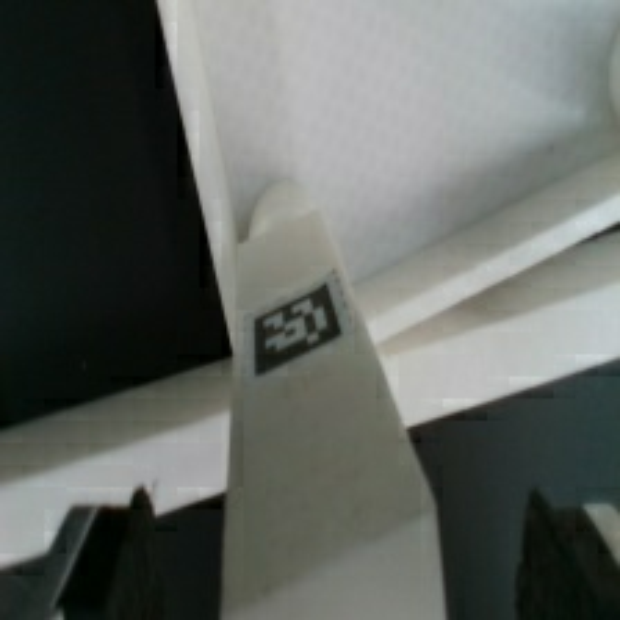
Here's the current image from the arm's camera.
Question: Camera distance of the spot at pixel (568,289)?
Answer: Looking through the camera, the spot at pixel (568,289) is about 18.4 cm away.

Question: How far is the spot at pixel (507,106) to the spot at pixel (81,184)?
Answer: The Euclidean distance from the spot at pixel (507,106) to the spot at pixel (81,184) measures 18.1 cm.

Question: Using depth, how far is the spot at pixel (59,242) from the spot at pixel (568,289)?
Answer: Measured in 3D, the distance from the spot at pixel (59,242) to the spot at pixel (568,289) is 21.4 cm.

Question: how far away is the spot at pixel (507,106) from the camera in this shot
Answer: The spot at pixel (507,106) has a depth from the camera of 19.1 cm.

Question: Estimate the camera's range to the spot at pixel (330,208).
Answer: Along the camera's viewing axis, the spot at pixel (330,208) is 19.2 cm out.

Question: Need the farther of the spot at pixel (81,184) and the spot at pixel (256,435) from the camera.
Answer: Between the spot at pixel (81,184) and the spot at pixel (256,435), the more distant from the lens is the spot at pixel (81,184).

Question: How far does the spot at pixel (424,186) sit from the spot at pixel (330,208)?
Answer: Taking depth into account, the spot at pixel (330,208) and the spot at pixel (424,186) are 4.2 cm apart.

